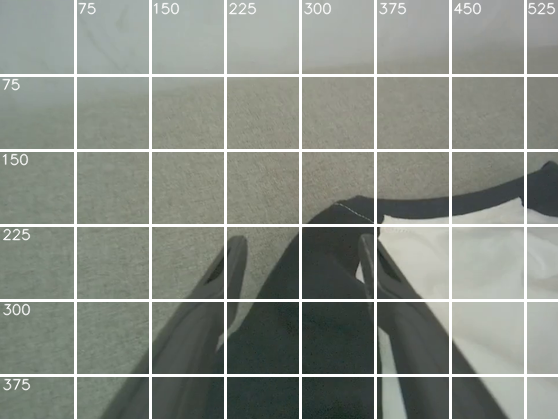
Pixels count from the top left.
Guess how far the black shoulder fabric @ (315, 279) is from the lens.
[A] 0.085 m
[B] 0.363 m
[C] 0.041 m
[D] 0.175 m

[D]

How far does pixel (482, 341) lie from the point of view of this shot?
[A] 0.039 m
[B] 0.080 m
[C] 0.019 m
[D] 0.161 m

[D]

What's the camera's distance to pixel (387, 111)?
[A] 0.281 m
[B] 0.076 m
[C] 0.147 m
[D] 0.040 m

[A]

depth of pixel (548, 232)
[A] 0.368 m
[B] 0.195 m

[B]

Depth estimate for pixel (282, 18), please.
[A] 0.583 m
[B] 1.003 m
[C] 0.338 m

[C]

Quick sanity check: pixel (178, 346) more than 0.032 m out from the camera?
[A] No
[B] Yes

[B]

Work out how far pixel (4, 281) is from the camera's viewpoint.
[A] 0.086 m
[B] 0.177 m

[B]

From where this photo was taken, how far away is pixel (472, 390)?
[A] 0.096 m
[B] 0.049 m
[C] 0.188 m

[B]

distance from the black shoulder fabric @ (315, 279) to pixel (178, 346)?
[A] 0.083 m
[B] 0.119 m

[B]

